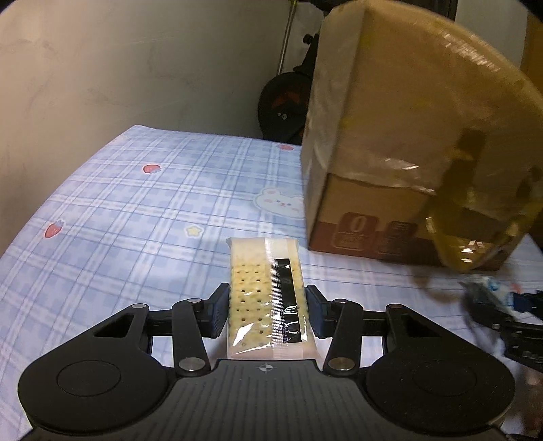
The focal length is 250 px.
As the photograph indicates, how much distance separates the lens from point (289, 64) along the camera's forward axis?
128.0 centimetres

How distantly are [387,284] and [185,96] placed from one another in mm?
1095

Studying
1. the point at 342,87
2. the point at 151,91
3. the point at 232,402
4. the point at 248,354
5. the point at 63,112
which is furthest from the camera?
the point at 151,91

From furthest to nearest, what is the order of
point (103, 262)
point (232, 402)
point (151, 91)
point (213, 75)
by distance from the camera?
point (213, 75)
point (151, 91)
point (103, 262)
point (232, 402)

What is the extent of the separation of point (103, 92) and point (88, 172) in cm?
63.3

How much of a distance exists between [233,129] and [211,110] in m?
0.211

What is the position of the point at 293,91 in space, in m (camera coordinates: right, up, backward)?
(0.129, 0.661, -1.098)

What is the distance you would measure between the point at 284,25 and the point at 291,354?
1.611m

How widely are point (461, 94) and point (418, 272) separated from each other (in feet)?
0.609

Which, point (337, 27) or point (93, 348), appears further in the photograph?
point (337, 27)

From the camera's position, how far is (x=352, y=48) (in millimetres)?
129

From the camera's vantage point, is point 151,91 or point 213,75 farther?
point 213,75

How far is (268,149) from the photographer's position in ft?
1.357

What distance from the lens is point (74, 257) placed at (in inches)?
7.86

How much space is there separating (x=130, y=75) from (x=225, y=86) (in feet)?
1.664

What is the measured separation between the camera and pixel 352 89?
5.61 inches

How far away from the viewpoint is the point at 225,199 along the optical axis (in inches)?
11.50

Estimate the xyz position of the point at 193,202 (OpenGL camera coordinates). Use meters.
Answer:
(-0.084, 0.030, -0.283)

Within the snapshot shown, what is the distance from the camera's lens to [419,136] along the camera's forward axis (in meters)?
0.154

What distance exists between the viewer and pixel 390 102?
0.142 metres

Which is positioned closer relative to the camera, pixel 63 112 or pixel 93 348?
pixel 93 348

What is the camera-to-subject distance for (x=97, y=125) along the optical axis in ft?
2.413

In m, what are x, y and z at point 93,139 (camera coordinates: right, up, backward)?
(-0.648, 0.334, -0.750)
